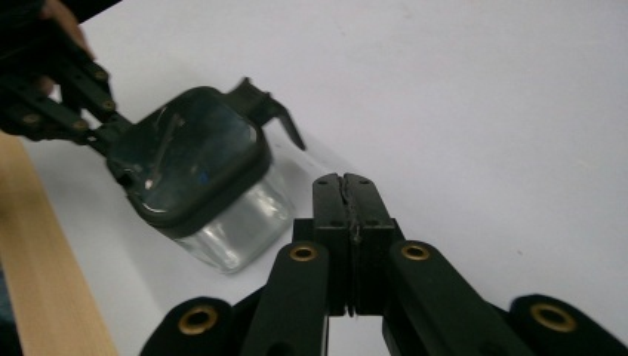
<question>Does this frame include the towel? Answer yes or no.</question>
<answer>no</answer>
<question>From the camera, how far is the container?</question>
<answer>I'd estimate 6.4in.</answer>
